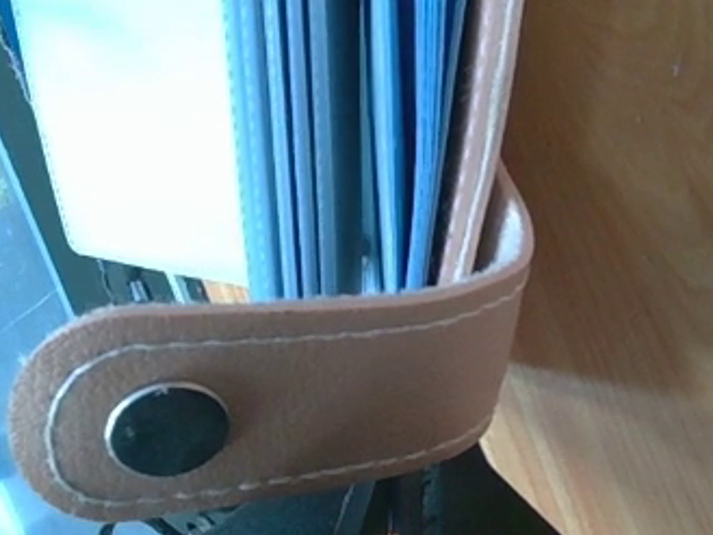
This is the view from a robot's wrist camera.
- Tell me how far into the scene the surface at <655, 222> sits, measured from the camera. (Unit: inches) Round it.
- 5 in.
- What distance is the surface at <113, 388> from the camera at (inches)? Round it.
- 3 in.
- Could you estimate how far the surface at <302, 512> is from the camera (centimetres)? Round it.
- 9 cm.
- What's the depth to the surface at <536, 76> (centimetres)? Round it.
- 14 cm.
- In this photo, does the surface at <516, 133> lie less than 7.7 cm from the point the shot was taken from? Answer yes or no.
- No.
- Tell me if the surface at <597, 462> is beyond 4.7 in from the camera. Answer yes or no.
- Yes.
